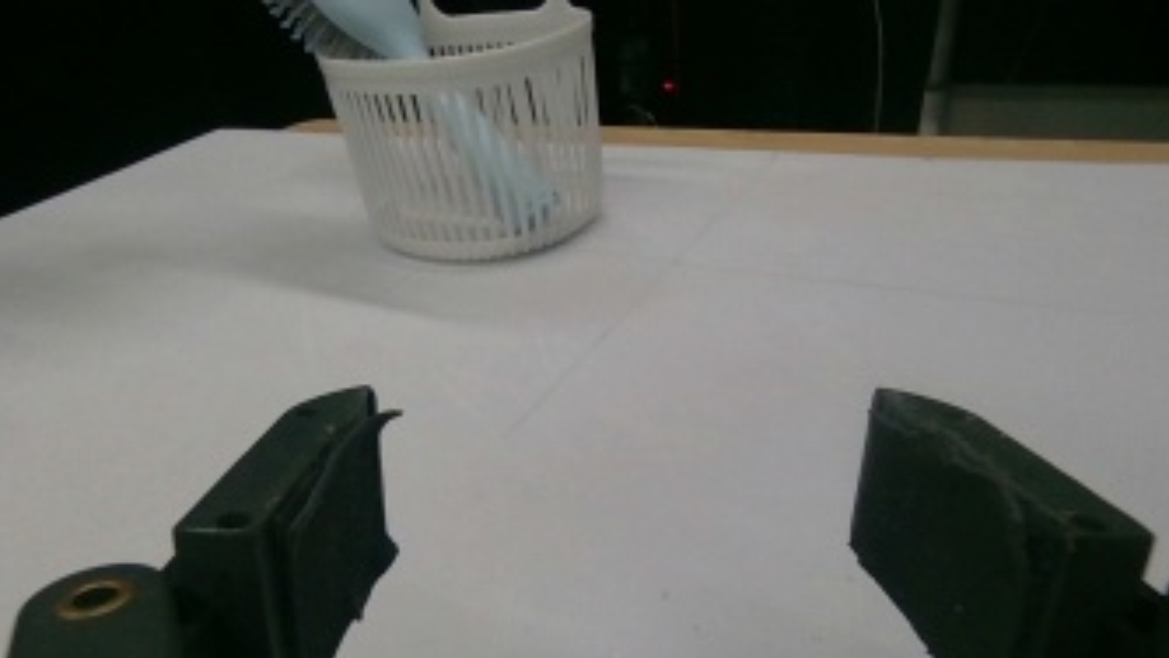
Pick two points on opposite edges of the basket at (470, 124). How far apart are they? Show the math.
Real size ~ 11.7 cm
Edge pixels: (346, 138), (598, 119)
Apparent size = sqrt((598 - 346)**2 + (138 - 119)**2) = 253 px
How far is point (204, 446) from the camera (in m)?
0.271
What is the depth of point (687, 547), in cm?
20.1
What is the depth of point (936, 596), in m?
0.087
